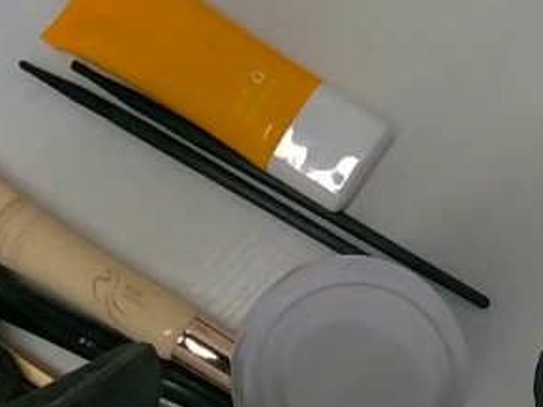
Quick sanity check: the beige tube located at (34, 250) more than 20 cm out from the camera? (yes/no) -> yes
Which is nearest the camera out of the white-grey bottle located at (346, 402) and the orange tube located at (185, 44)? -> the white-grey bottle
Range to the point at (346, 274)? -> roughly 10.4 cm
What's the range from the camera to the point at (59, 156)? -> roughly 26.0 cm
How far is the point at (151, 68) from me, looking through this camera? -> roughly 25.1 cm
